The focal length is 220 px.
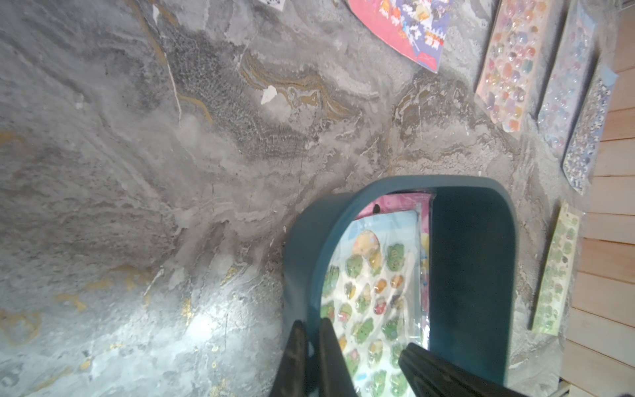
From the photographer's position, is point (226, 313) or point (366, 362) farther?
point (366, 362)

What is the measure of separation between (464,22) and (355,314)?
0.26m

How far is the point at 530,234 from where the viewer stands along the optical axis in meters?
0.31

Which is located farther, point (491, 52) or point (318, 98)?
point (491, 52)

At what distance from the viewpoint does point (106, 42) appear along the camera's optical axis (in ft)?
0.33

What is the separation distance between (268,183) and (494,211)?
0.15 meters

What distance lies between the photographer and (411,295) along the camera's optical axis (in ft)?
0.61

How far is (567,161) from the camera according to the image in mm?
336

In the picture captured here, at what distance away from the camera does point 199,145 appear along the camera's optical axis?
121 mm

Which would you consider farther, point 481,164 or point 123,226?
point 481,164

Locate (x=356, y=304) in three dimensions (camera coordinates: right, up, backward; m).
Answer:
(0.031, -0.066, -0.156)

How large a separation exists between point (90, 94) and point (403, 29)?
203mm

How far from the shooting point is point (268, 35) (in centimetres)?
13.1

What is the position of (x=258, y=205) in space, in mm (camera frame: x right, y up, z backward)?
(-33, -2, -137)

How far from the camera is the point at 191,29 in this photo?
0.12 m

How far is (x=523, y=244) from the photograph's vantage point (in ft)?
0.99

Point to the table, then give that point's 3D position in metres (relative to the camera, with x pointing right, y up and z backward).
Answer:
(137, 172), at (-0.086, 0.014, -0.110)

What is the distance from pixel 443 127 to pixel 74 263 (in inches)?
10.64

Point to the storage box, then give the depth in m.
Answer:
(471, 275), 0.176 m
